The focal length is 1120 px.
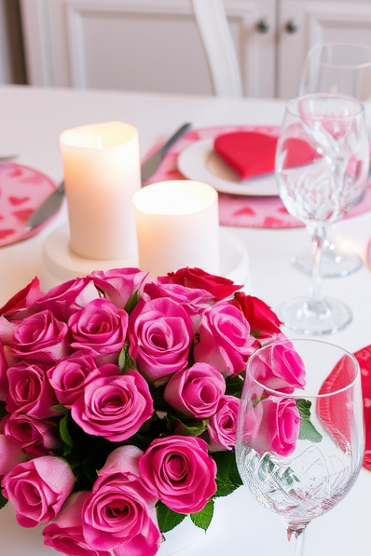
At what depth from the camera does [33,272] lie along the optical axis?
1.22 m

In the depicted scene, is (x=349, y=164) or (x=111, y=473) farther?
(x=349, y=164)

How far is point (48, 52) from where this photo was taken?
286 centimetres

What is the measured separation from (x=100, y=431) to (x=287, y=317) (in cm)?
43

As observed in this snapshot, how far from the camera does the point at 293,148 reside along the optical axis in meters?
1.09

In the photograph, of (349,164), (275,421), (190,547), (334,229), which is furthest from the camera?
(334,229)

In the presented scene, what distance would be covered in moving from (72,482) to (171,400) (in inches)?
3.4

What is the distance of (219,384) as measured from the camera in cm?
73

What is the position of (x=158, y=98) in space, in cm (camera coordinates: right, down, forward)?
(-4, -26, 164)

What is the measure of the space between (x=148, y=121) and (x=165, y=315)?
2.76 ft

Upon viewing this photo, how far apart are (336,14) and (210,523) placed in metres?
2.03

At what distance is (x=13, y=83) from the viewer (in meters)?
3.05

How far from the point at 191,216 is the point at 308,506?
1.05 ft

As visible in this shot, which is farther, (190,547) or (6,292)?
(6,292)

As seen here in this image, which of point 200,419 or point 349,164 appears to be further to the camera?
point 349,164

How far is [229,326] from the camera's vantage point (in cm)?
77

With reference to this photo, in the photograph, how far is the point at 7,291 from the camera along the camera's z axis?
3.89 ft

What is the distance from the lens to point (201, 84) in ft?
9.28

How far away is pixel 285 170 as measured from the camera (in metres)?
1.10

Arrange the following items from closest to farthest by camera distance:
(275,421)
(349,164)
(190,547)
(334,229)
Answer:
(275,421)
(190,547)
(349,164)
(334,229)

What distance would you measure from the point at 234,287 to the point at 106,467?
0.64ft

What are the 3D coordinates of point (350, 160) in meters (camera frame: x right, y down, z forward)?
(0.15, -0.11, 1.07)

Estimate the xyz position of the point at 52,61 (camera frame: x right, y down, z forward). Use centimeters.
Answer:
(-34, -55, 287)
